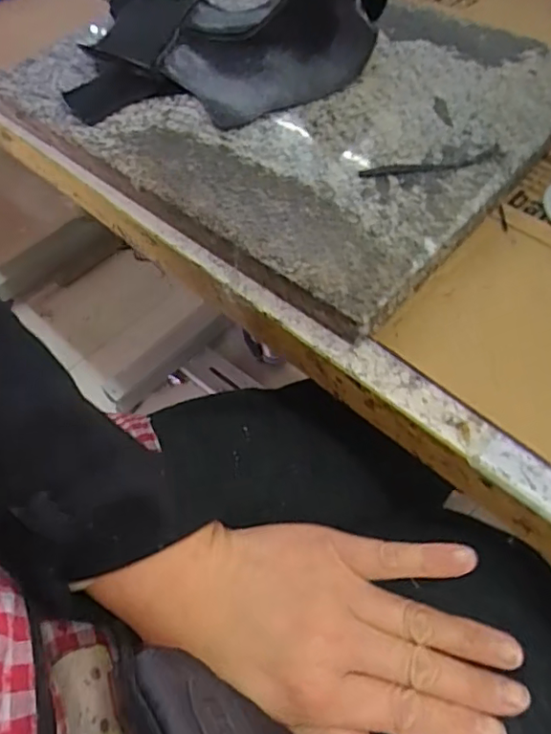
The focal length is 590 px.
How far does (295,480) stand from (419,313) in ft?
0.50

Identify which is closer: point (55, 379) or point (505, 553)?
point (55, 379)

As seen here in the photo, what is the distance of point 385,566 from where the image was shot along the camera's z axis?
288 millimetres

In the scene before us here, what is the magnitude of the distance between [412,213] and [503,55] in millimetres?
188

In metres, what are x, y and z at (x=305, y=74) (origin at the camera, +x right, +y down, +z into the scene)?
(0.023, -0.222, 0.432)

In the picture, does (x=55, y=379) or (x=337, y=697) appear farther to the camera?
(x=55, y=379)

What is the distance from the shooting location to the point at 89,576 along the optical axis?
0.877ft

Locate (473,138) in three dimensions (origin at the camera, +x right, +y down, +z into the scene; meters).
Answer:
(0.131, -0.152, 0.379)

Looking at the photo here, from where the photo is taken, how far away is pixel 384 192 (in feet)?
1.18

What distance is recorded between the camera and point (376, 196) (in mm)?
357

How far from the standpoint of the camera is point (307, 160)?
0.38 m

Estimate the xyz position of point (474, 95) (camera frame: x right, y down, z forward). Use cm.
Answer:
(14.2, -19.4, 40.5)

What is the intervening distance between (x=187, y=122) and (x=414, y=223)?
192 mm

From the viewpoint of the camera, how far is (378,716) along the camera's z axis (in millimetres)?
267

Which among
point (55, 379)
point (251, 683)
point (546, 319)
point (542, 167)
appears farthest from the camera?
point (542, 167)

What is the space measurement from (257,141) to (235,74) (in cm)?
7.9

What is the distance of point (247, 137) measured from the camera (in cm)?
40.5

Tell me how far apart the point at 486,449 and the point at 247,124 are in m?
0.28

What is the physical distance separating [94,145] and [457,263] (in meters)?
0.27

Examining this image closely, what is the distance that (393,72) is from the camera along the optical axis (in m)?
0.43

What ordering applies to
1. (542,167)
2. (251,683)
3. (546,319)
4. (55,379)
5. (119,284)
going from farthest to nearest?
(119,284) > (542,167) > (546,319) > (55,379) > (251,683)

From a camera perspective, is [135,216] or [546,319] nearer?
[546,319]

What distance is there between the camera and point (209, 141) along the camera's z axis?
0.41 m
